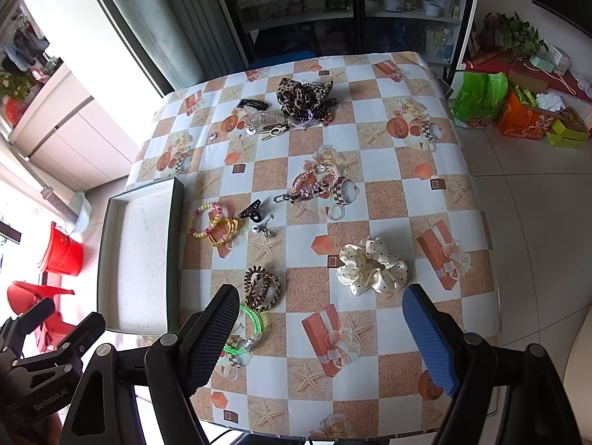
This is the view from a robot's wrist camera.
Q1. how wide is the cream scrunchie at [370, 265], more than 100 mm? (yes/no)
A1. no

Q2. depth of the cream scrunchie at [370, 265]
A2. 325 mm

Q3. So how far away from us is the tray at [139, 245] in this picture?
A3. 409 mm

